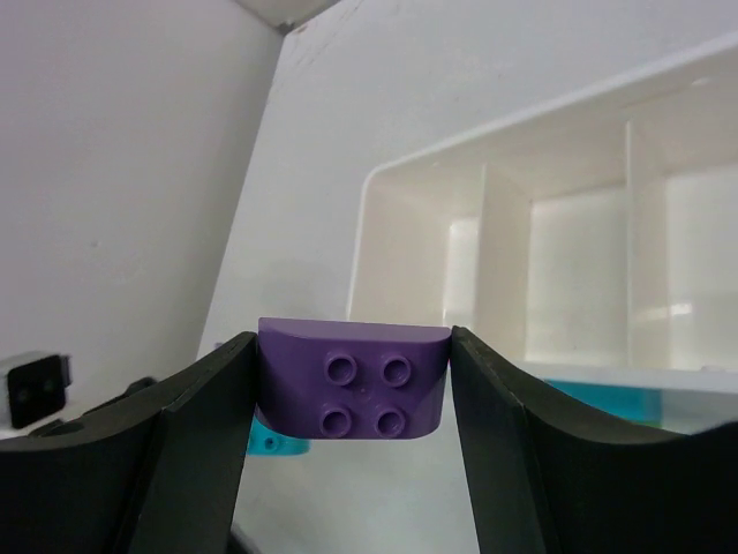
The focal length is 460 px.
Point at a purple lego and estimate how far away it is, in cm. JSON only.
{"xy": [353, 399], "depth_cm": 13.1}
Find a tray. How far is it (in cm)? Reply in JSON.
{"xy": [421, 266], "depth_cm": 36.4}
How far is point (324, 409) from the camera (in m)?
0.129
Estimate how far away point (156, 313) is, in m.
0.735
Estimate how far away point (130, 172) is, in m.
0.691
